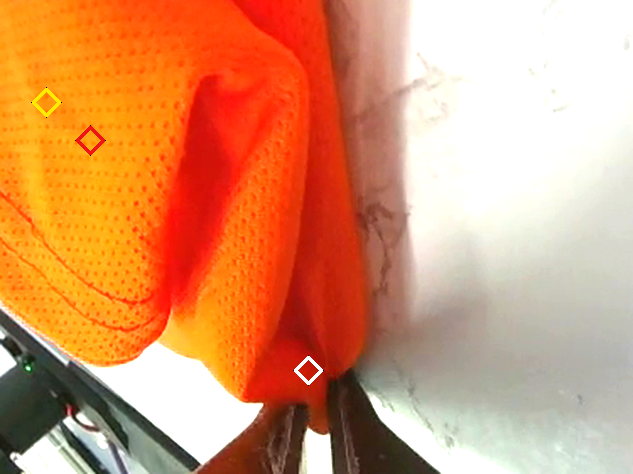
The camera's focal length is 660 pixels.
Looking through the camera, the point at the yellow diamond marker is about 9 cm away.
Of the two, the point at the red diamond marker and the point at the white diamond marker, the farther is the point at the white diamond marker.
